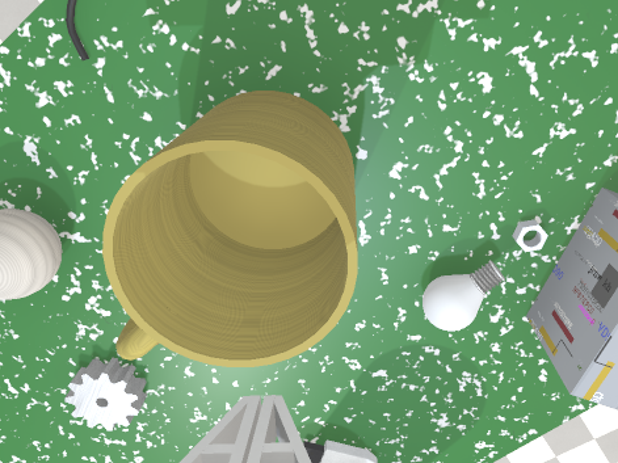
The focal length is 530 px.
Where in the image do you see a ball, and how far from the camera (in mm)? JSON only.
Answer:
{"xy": [8, 253], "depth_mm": 228}

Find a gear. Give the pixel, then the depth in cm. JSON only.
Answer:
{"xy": [106, 394], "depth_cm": 28.4}

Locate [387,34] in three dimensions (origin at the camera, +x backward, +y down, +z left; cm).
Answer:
(-21.6, -8.2, -3.3)

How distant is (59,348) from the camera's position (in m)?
0.290

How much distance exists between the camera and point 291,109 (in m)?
0.202

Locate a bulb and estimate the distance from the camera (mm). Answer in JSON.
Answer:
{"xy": [458, 297], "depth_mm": 238}

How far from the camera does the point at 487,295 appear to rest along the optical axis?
26.2 cm

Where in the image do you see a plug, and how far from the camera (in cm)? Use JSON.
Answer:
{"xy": [341, 461], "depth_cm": 30.1}

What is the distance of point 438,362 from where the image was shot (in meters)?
0.280

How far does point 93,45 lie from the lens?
0.227 metres

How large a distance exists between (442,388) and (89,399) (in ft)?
0.604

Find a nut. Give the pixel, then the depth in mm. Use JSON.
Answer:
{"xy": [534, 241], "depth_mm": 245}

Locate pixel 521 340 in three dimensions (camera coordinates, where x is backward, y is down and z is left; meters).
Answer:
(-0.271, 0.057, -0.111)

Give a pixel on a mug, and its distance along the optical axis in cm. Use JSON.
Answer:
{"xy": [236, 235], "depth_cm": 25.3}

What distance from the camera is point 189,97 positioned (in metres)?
0.233

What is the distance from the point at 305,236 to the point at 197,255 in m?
0.052

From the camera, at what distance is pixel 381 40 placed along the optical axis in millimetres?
217

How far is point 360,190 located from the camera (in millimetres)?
244
